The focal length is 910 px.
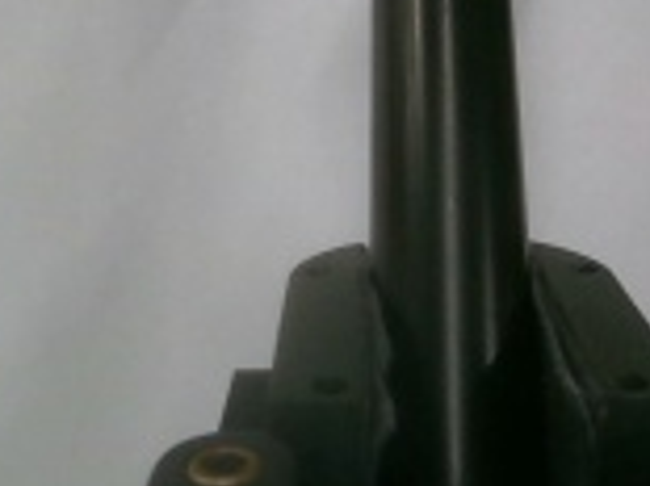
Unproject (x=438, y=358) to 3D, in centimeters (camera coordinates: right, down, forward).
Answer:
(1.1, 1.2, 9.0)

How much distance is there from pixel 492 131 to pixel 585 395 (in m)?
0.033

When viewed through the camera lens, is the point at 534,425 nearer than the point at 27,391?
Yes

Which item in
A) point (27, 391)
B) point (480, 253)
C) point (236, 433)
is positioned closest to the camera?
point (236, 433)

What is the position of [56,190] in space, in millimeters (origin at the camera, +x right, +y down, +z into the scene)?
(-50, -10, 171)

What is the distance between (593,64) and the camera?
201mm

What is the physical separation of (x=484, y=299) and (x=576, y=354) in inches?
0.54

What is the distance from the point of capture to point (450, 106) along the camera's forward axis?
9.5cm

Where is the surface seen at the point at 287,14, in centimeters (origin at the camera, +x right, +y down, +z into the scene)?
(-0.8, -4.9, 19.9)

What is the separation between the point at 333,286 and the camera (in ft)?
0.323

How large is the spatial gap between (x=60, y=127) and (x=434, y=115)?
0.104 metres

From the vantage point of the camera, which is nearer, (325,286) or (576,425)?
(576,425)

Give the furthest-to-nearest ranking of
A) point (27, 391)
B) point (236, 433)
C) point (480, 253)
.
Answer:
point (27, 391), point (480, 253), point (236, 433)

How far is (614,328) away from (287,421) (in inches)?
1.29

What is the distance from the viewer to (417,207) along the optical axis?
0.313ft

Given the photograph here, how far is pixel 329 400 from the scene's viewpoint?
0.248ft

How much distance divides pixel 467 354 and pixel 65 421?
84 millimetres

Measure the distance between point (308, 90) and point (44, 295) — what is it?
0.068 meters

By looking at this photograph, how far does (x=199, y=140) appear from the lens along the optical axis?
180 mm

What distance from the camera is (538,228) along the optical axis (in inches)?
7.02

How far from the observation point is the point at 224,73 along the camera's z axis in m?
0.189

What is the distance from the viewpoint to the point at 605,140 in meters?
0.191

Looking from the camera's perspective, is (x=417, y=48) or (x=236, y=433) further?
(x=417, y=48)
